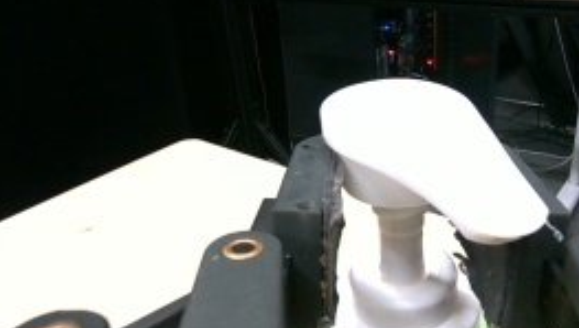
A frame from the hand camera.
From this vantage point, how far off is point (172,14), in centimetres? 158
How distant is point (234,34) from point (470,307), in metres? 1.55
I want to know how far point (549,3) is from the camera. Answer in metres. 0.87
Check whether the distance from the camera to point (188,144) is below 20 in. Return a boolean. False
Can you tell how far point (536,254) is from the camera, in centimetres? 7
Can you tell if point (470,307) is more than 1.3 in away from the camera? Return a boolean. True
